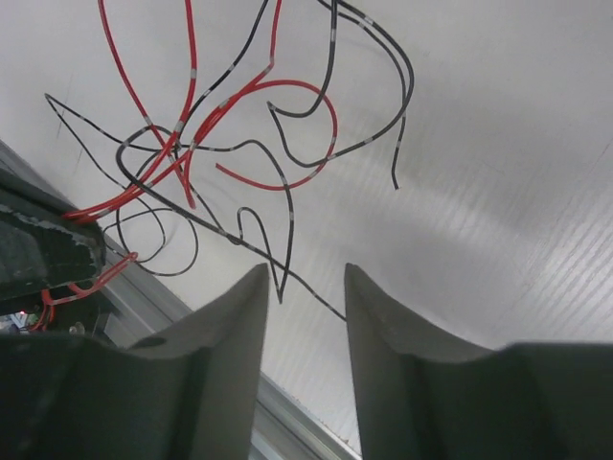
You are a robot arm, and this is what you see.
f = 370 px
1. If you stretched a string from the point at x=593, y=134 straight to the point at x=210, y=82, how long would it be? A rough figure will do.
Going straight from the point at x=593, y=134 to the point at x=210, y=82 covers 9 inches.
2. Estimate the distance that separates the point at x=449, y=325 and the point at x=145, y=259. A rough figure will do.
A straight line from the point at x=449, y=325 to the point at x=145, y=259 would be 9 inches long.
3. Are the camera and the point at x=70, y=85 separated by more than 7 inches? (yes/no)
Yes
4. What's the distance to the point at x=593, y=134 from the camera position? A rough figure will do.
Seen from the camera, the point at x=593, y=134 lies at a depth of 6 inches.
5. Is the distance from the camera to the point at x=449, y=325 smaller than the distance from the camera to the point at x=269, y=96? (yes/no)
Yes
